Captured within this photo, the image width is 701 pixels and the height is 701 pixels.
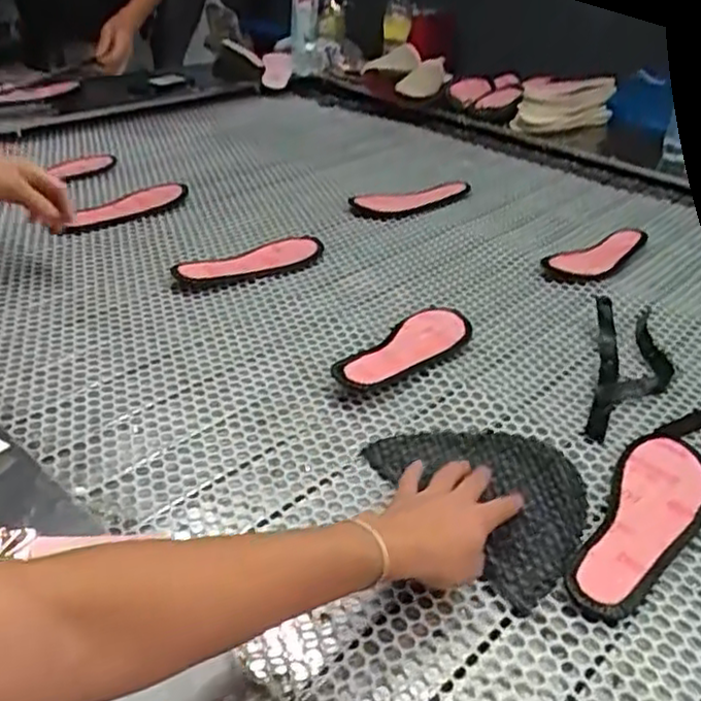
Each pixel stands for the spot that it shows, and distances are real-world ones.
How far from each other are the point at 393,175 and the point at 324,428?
2.367 ft

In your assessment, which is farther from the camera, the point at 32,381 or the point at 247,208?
the point at 247,208

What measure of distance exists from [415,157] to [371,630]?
102.0cm

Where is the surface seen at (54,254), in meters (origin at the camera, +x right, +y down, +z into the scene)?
(-0.406, -0.132, 1.000)

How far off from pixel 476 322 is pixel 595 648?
44.8 centimetres

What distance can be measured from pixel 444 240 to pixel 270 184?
334mm

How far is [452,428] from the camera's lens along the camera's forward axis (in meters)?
0.724

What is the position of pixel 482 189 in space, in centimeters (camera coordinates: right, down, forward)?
(23.0, -28.0, 126.5)

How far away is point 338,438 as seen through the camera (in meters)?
0.701

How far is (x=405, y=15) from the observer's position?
5.822 ft

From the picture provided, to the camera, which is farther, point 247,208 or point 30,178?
point 247,208

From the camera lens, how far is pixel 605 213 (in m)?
1.202

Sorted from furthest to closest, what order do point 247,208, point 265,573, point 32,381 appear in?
point 247,208, point 32,381, point 265,573

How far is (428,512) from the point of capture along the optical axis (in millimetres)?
534

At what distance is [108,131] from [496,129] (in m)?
0.796

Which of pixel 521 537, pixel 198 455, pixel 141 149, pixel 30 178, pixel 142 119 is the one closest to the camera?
pixel 521 537

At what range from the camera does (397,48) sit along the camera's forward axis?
1.700 m

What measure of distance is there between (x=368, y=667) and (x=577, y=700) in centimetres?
14.2

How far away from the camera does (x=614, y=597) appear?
552mm

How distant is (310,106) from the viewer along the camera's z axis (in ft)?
5.368

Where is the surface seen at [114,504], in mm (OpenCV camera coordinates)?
(-197, 129, 611)

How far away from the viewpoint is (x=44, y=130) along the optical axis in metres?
1.434
